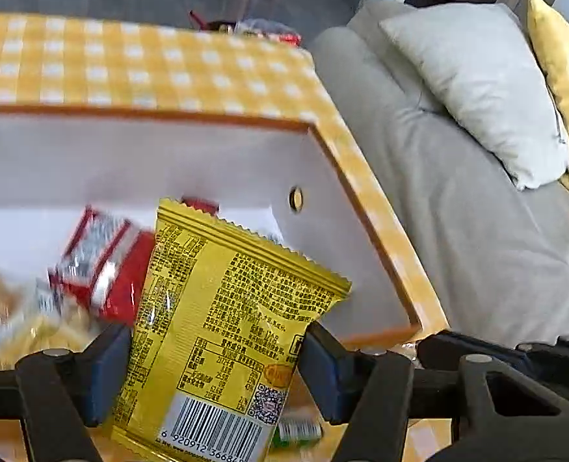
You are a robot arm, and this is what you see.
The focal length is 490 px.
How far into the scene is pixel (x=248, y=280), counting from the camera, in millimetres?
141 mm.
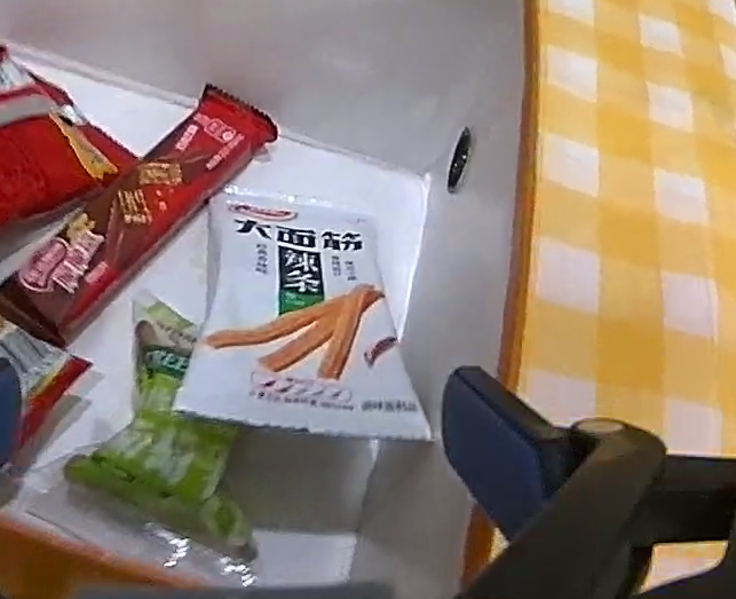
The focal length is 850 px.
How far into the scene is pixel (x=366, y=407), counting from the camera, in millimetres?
219 mm.
